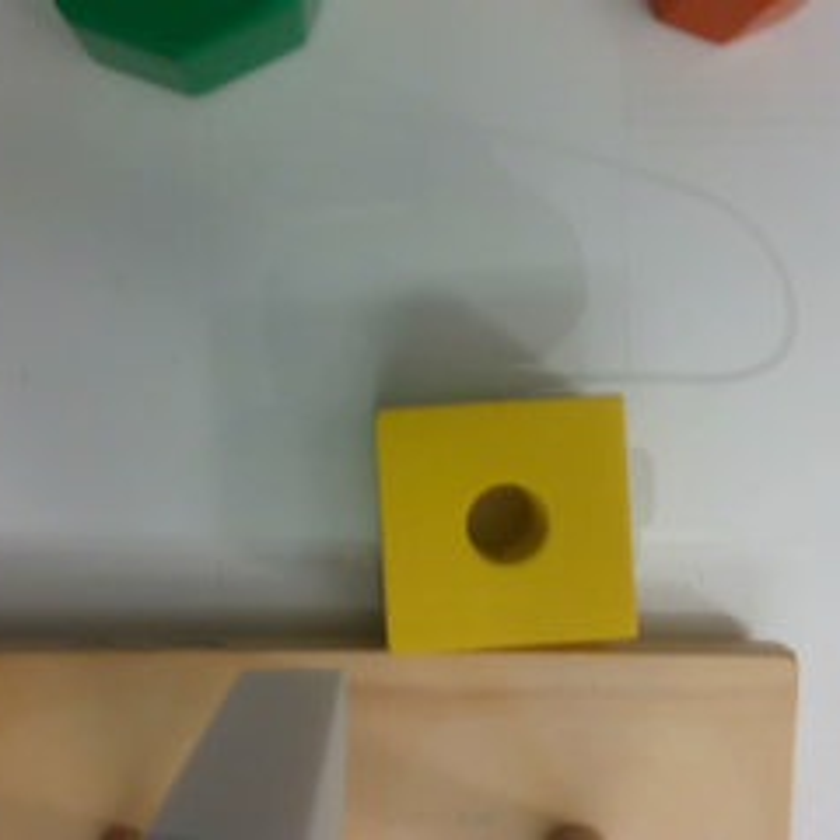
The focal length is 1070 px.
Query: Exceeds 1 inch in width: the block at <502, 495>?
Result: Yes.
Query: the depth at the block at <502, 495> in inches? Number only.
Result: 9.2
